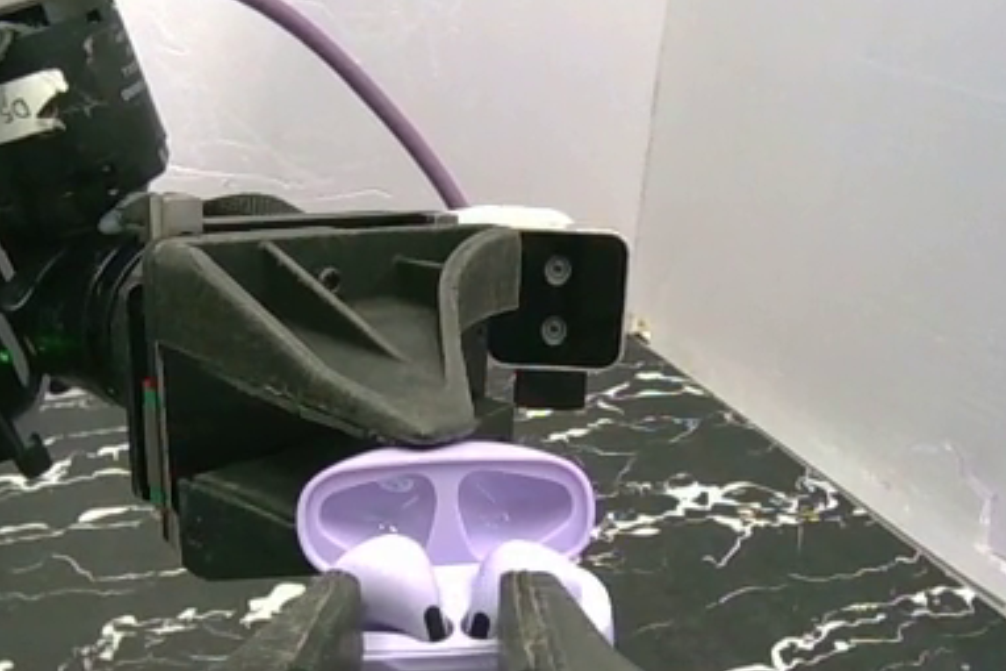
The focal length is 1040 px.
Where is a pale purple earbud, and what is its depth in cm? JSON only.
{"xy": [391, 567], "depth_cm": 15.5}
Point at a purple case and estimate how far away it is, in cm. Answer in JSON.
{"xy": [467, 498], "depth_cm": 16.8}
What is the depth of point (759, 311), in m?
0.729
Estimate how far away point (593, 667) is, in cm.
10.1
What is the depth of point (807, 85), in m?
0.658
